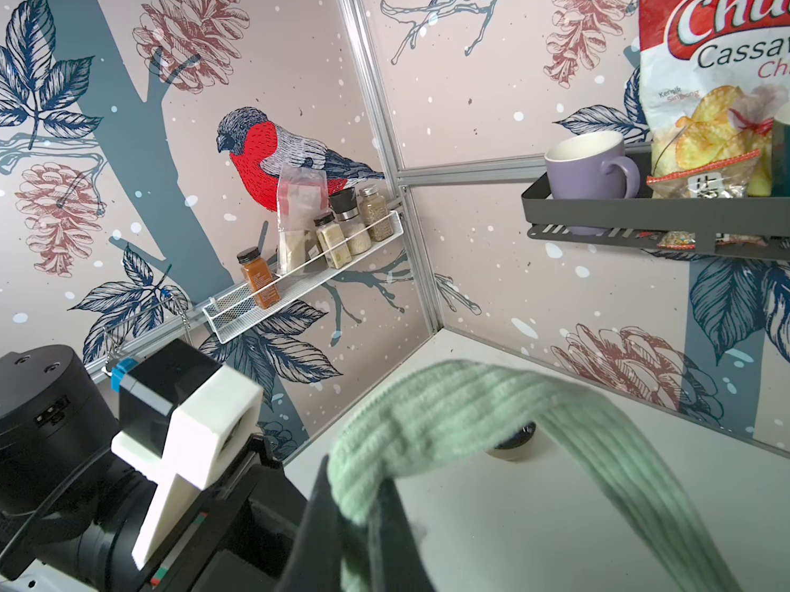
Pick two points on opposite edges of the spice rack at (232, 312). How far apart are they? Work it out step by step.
Physical size ≈ 45.2 cm
Edge pixels: (209, 324), (403, 227)
Apparent size = √((403 − 209)² + (324 − 227)²) = 217 px
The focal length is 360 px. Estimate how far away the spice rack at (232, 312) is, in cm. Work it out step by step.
Distance from the camera = focal length × physical size / apparent size = 360 × 45.2 / 217 = 75.0 cm
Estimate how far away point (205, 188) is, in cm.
68.7
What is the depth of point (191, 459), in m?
0.132
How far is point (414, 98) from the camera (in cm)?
77.2
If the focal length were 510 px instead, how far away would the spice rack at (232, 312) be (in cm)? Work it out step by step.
Distance from the camera = focal length × physical size / apparent size = 510 × 45.2 / 217 = 106.2 cm
